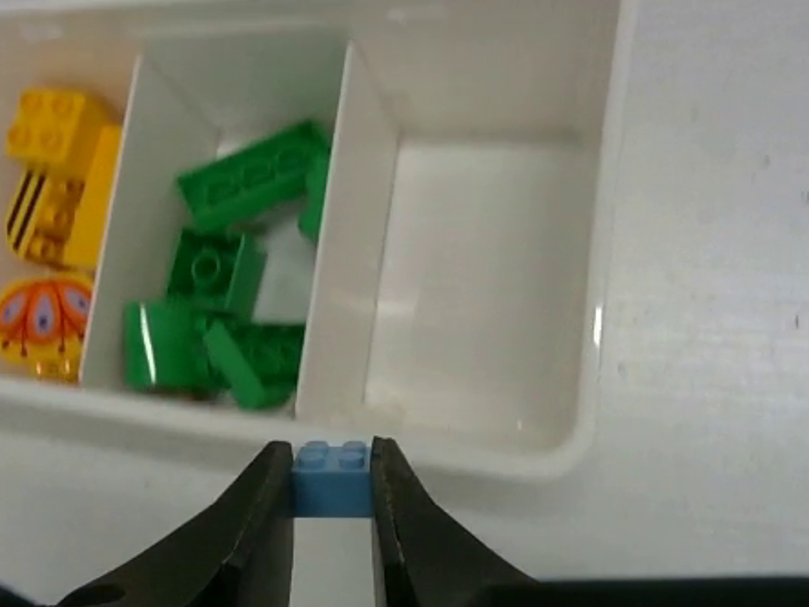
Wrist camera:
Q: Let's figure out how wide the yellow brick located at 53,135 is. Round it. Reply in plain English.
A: The yellow brick located at 53,135 measures 4 centimeters across.
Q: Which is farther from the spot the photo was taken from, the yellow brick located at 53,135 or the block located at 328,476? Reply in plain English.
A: Out of the yellow brick located at 53,135 and the block located at 328,476, the one further from the camera is the yellow brick.
